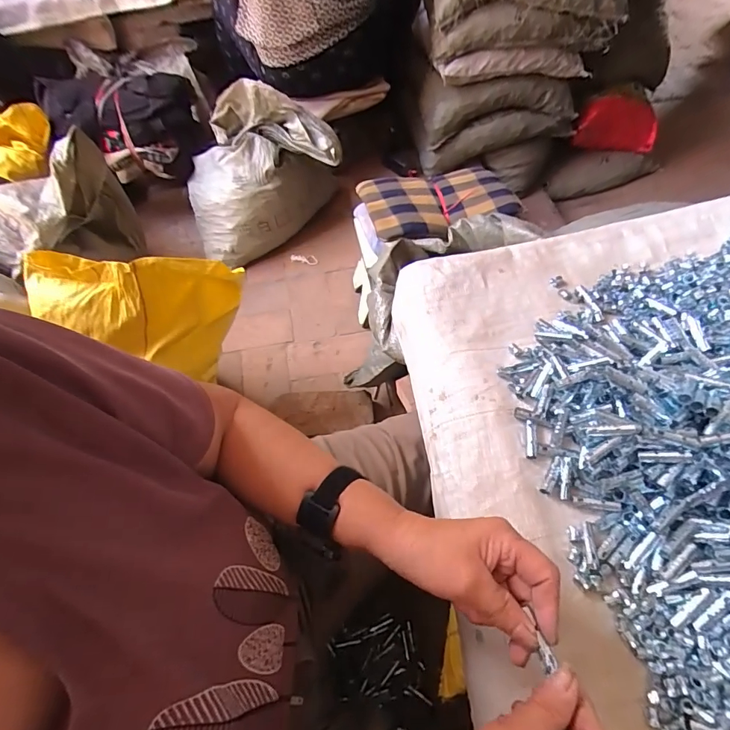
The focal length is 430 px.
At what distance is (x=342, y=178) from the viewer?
1.288m

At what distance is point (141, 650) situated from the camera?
0.239m

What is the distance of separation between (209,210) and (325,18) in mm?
490

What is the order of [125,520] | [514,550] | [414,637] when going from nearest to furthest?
[125,520] < [514,550] < [414,637]

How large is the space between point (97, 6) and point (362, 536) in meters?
1.323

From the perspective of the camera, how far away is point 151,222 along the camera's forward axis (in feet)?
3.752

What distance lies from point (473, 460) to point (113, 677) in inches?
12.97

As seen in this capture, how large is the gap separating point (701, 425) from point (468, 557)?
0.268 metres

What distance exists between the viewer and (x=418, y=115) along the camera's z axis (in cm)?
129.5

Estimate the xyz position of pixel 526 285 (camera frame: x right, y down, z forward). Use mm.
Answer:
(207, -102, 549)

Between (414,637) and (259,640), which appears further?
(414,637)

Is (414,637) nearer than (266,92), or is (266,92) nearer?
(414,637)

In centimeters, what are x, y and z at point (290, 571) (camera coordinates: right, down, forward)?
(-6.7, 18.6, 38.6)

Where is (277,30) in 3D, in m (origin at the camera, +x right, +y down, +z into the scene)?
(-0.186, -0.710, 0.909)

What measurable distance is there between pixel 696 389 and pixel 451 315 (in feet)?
0.836

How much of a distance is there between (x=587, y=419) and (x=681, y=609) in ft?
0.570

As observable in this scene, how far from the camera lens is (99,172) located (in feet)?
3.000

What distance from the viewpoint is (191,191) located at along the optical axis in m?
1.095

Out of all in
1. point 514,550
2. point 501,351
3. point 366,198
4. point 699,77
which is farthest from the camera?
point 699,77

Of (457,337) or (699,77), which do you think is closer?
(457,337)

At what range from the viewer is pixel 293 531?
0.385m

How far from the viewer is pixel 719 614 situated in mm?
354

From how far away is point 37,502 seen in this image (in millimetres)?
216
